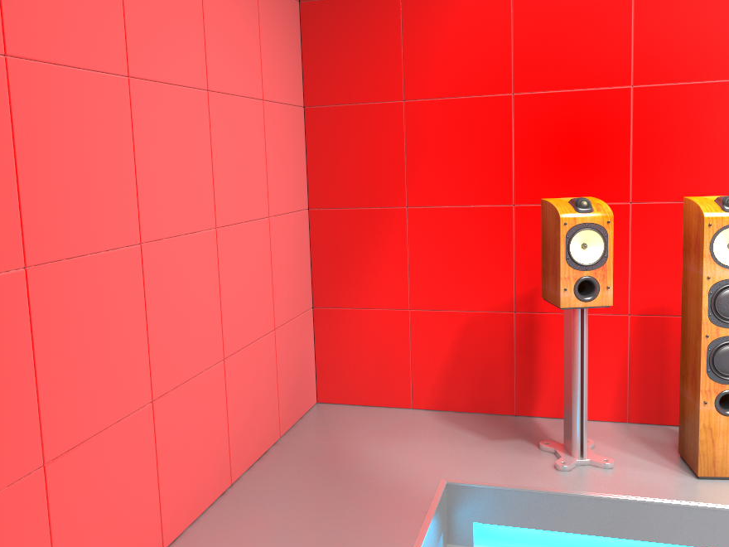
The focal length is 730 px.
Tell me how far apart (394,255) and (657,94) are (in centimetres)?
135

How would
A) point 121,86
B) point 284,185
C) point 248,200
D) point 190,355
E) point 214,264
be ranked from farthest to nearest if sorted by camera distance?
1. point 284,185
2. point 248,200
3. point 214,264
4. point 190,355
5. point 121,86

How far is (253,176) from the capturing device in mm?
3017

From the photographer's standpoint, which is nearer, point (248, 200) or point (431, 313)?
point (248, 200)

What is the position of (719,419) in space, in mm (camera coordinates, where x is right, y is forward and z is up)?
(1304, 2756, -537)

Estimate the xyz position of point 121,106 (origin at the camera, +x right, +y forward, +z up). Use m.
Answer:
(-0.71, 2.12, 0.49)

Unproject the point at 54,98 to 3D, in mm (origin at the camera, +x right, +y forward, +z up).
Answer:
(-790, 1839, 446)

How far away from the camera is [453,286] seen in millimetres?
3513

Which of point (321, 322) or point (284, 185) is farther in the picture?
point (321, 322)

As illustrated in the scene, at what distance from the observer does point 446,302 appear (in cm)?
353

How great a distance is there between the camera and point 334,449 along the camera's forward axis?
10.4 ft

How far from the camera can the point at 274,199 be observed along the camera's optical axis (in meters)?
3.23

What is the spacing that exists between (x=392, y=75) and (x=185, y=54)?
4.03 ft

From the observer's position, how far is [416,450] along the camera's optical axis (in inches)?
124

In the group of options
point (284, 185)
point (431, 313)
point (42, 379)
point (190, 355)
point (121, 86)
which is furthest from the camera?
point (431, 313)

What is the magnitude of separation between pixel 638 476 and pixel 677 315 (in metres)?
0.80

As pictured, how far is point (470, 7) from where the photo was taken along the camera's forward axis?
3293 millimetres

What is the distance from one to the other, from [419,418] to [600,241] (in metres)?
1.26

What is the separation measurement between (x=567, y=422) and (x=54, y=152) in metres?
2.20

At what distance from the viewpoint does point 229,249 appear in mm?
2806

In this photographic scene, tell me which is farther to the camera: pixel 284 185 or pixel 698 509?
pixel 284 185

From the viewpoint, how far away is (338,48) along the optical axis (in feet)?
11.4

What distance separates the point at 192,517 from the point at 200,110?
1.42 meters
